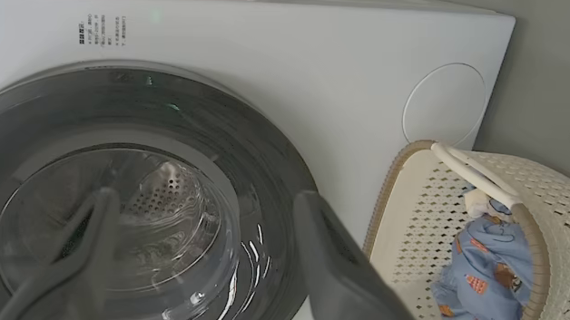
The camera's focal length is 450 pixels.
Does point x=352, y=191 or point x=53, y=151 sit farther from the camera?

point x=352, y=191

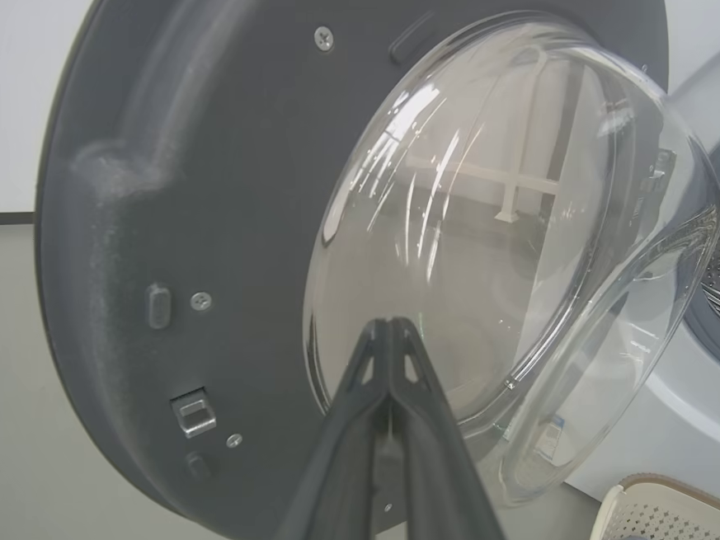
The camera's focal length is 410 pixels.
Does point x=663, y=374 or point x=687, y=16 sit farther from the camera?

point x=663, y=374

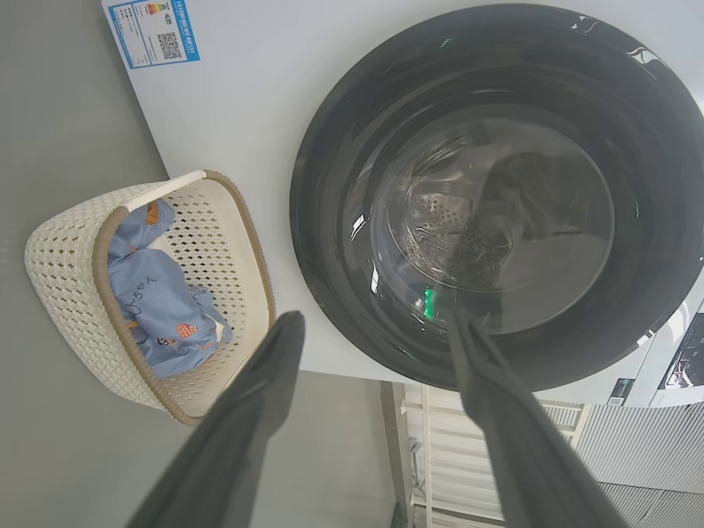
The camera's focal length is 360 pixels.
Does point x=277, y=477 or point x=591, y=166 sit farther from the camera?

point x=277, y=477

